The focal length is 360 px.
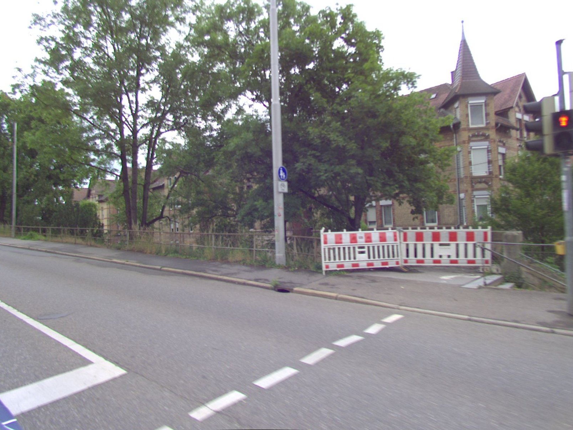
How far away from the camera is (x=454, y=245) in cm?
1117

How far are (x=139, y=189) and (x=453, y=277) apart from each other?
66.0 ft

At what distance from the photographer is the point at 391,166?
40.7ft

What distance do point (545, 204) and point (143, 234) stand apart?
15.7 m

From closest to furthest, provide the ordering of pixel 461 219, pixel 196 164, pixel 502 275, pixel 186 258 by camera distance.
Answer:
1. pixel 502 275
2. pixel 186 258
3. pixel 196 164
4. pixel 461 219

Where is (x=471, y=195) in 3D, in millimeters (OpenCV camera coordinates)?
(12219, -1276, 24521)

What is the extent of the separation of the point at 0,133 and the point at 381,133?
3672 cm

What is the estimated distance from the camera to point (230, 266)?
1041 centimetres

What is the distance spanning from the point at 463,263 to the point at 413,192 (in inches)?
134

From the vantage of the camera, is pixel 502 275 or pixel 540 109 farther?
pixel 502 275

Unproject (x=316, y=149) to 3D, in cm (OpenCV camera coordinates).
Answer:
(101, -222, 1250)

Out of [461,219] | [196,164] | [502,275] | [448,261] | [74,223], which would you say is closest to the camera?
[502,275]

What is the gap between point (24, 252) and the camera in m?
15.8

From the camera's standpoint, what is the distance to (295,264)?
35.5 ft

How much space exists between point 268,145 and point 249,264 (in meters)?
4.11

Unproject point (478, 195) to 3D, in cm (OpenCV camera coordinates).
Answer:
(1263, -128, 2455)

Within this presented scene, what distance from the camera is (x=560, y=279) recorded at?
8.11 meters

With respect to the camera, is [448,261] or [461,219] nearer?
[448,261]

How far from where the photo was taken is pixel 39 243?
20386 millimetres

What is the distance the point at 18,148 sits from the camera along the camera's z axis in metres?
30.8

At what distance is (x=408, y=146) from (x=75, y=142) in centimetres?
1527

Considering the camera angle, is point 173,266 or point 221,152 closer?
point 173,266

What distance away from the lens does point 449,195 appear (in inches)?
546
